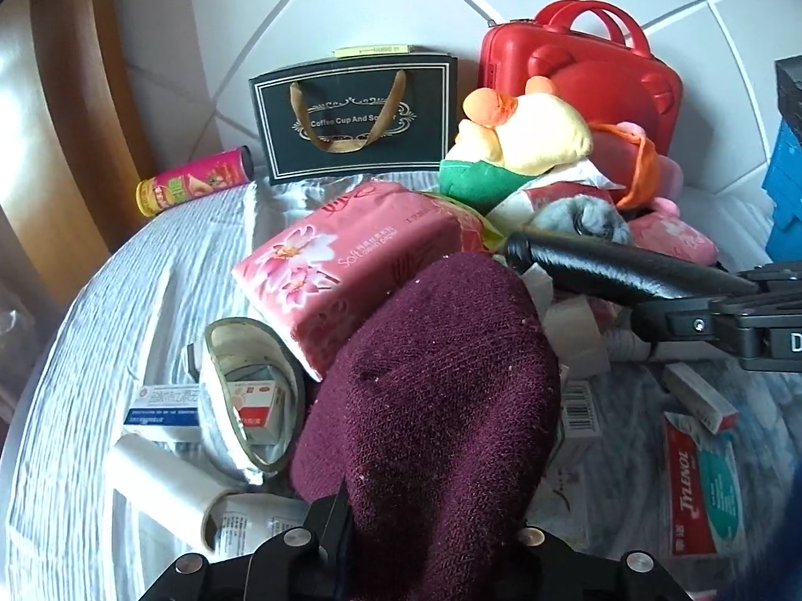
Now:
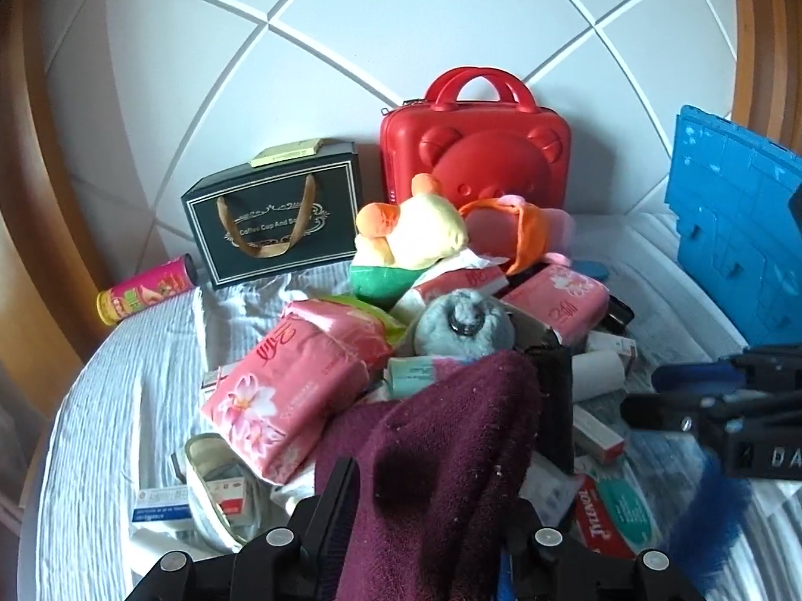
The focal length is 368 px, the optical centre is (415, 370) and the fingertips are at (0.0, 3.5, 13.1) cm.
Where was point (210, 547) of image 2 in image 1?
[217, 469]
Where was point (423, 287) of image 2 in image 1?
[533, 192]
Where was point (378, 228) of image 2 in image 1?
[491, 113]
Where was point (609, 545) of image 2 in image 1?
[694, 526]
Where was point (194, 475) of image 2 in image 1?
[212, 369]
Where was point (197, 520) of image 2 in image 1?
[205, 432]
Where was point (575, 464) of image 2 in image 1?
[680, 420]
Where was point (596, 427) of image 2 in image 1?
[707, 390]
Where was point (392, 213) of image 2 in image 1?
[510, 101]
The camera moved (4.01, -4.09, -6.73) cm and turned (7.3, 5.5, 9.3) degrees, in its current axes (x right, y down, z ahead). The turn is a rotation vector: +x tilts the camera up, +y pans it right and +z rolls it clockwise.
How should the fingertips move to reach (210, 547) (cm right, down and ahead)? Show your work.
Same point in image 1: (217, 469)
Lens distortion: too large to triangulate
Estimated depth ≈ 24.2 cm
Right of the camera ≈ -16.8 cm
Down from the camera ≈ 14.5 cm
From the fingertips = (right, down, depth) - fingertips = (-16.8, 14.5, 24.2) - (0.0, 3.5, 13.1) = (-16.8, 11.0, 11.1) cm
If I closed now, would that point be between the fingertips? no
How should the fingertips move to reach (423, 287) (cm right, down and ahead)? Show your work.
Same point in image 1: (533, 192)
Lens distortion: too large to triangulate
Estimated depth ≈ 35.6 cm
Right of the camera ≈ 0.8 cm
Down from the camera ≈ -8.2 cm
From the fingertips = (right, down, depth) - fingertips = (0.8, -8.2, 35.6) - (0.0, 3.5, 13.1) = (0.8, -11.7, 22.5) cm
If I closed now, would that point be between the fingertips? no
